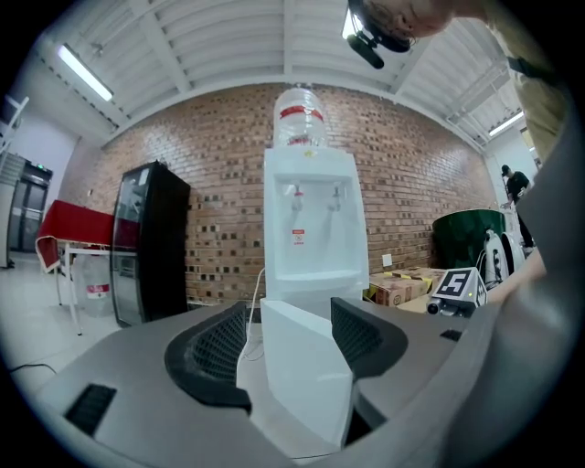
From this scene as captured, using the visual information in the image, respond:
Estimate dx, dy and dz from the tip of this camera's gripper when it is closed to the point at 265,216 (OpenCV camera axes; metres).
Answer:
(-0.080, -0.097, 0.259)

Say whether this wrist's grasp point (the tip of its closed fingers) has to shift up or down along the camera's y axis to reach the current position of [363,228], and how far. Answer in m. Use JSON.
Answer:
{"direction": "up", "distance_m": 0.066}

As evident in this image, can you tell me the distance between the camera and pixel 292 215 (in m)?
0.396

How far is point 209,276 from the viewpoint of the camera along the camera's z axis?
925 mm

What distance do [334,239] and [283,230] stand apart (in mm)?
152

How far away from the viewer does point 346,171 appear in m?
0.406

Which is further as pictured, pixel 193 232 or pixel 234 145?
pixel 234 145

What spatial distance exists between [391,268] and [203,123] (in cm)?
227.0

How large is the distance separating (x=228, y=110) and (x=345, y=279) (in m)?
1.803

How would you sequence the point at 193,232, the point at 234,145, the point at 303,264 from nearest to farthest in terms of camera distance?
the point at 303,264 → the point at 193,232 → the point at 234,145

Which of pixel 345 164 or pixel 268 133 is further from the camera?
pixel 268 133

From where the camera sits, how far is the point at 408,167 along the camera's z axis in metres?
1.111

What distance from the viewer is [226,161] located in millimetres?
1031

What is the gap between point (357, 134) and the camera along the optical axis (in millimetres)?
1120

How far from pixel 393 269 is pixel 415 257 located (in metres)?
0.295

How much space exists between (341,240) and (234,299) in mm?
902

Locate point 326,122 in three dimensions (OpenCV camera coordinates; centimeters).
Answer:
(33.9, -108.1, 112.0)

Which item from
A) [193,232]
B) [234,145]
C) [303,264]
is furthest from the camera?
[234,145]

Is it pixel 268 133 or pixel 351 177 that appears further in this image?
pixel 268 133

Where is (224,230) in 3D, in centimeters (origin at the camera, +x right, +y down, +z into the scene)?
(-50.5, -1.0, 96.9)

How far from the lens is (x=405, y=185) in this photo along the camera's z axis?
108.2 cm

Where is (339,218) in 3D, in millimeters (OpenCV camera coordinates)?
(146, -44, 410)

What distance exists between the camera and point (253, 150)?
105.0 cm

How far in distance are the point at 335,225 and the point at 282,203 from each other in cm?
16.9

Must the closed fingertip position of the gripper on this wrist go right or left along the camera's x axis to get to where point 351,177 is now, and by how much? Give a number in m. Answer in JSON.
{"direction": "right", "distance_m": 0.182}

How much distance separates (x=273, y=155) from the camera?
15.29 inches

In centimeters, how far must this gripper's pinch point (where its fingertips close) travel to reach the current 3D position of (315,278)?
24.8
